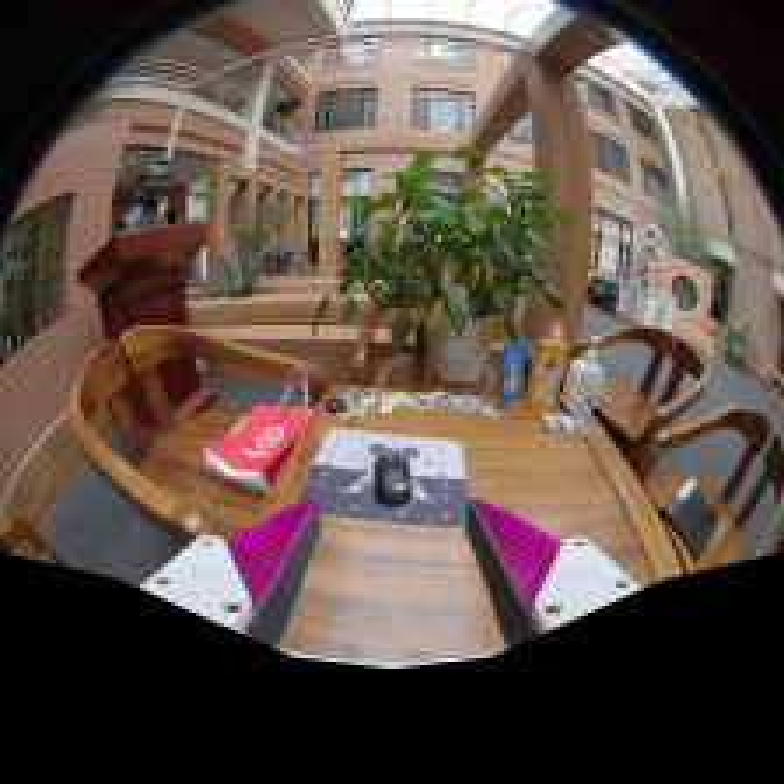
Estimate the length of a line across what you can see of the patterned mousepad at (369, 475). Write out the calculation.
Physical size ≈ 25.2 cm
Endpoints: (311, 469), (464, 486)
Size in the image = sqrt((464 - 311)^2 + (486 - 469)^2) = 154 px
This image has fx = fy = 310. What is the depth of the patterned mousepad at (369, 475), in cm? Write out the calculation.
Depth = focal length * physical size / size in the image = 310 * 25.2 / 154 = 50.7 cm
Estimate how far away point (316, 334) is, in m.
1.86
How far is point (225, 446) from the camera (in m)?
0.70
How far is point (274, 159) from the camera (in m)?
5.14
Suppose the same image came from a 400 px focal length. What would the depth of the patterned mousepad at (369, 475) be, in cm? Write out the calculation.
Depth = focal length * physical size / size in the image = 400 * 25.2 / 154 = 65.5 cm
